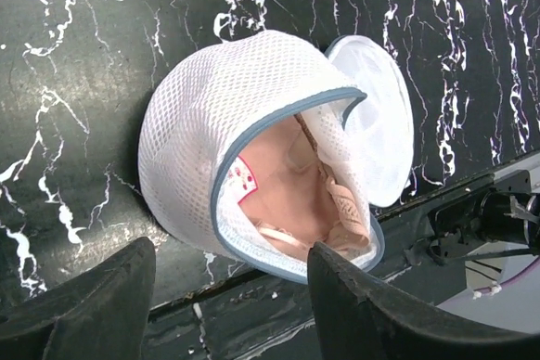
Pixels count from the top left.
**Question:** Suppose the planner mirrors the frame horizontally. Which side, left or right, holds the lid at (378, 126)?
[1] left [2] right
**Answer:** [1] left

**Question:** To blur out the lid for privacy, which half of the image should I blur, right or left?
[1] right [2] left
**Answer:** [1] right

